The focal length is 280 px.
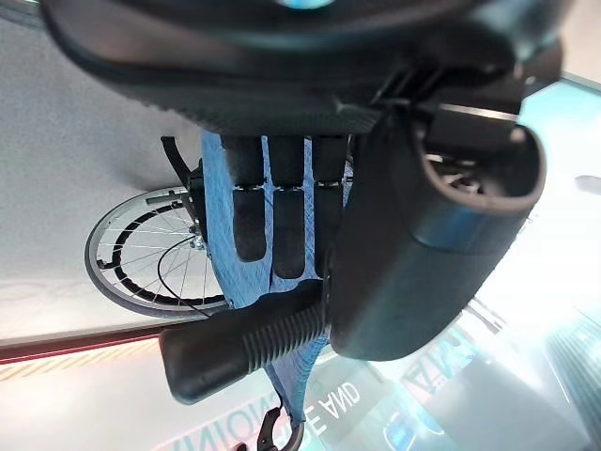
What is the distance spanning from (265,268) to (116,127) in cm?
61.8

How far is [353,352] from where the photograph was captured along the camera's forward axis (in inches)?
3.15

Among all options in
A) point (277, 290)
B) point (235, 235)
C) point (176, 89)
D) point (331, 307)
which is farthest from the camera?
point (277, 290)

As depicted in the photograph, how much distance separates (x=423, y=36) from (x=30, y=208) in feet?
2.917

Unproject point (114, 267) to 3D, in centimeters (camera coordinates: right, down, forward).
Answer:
(-53.2, 8.7, 74.2)

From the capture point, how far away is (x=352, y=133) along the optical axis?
7.9 centimetres

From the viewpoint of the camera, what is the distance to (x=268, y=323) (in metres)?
0.121

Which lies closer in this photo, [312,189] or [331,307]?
[331,307]

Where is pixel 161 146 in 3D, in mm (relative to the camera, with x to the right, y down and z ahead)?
(-386, -219, 707)

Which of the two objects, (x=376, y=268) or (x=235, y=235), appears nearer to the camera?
(x=376, y=268)

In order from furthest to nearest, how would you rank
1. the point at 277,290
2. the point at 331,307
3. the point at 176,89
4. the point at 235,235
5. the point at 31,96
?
the point at 31,96 > the point at 277,290 > the point at 235,235 > the point at 331,307 > the point at 176,89

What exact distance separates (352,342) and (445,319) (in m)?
0.025

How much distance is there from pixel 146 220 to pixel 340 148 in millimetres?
810

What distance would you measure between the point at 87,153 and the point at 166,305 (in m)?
0.392

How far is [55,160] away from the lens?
0.604m

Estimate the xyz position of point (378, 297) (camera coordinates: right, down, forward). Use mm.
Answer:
(14, 14, 63)

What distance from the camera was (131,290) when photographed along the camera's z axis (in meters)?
0.725

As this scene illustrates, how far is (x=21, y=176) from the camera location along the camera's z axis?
1.919 ft

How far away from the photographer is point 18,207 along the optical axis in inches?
24.35

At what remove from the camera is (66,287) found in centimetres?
81.4

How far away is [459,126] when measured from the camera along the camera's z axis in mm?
49

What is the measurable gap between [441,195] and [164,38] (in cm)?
4.9

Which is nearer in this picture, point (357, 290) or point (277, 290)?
point (357, 290)
